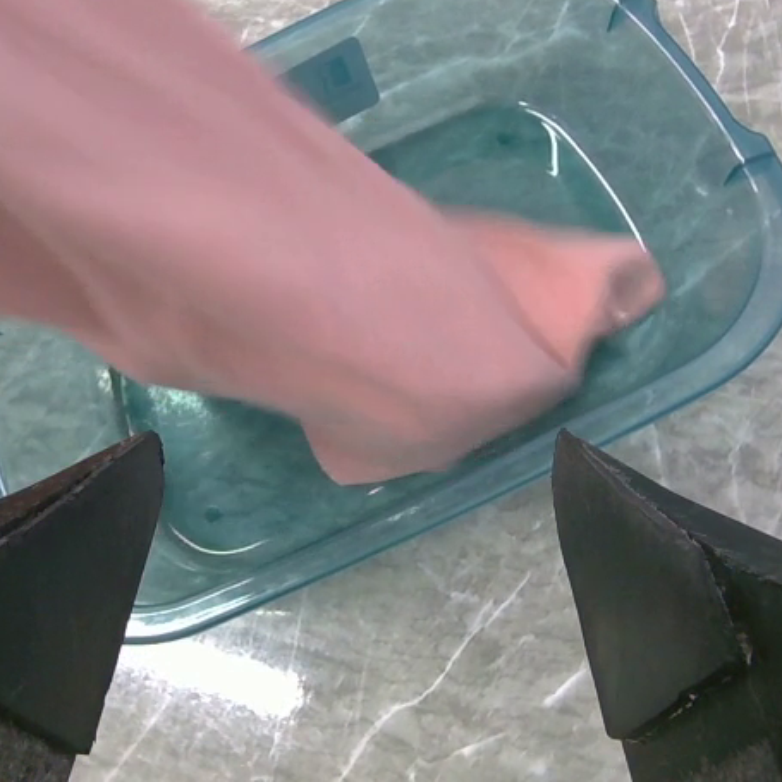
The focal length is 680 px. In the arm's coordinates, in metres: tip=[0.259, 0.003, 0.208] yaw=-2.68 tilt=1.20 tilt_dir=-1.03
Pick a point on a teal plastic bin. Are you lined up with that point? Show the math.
Teal plastic bin: pixel (777, 250)
Spot straight below the gripper: (428, 508)
Gap right in the picture ≈ 0.139 m
Gap up in the picture ≈ 0.096 m
Picture right, in the arm's axes = (cos(yaw), sin(yaw)) = (cos(-2.68), sin(-2.68)) = (-0.895, -0.445)
Picture up, in the arm's axes = (-sin(yaw), cos(yaw)) = (0.445, -0.895)
Move = gap right × picture right + gap up × picture up = 0.139 × (-0.895, -0.445) + 0.096 × (0.445, -0.895) = (-0.082, -0.148) m
Target = tip + move = (0.259, 0.003) + (-0.082, -0.148) = (0.177, -0.145) m
Distance to move = √((-0.082)² + (-0.148)²) = 0.169 m
Lined up (within 0.02 m)? 0.169 ≥ 0.02, so no
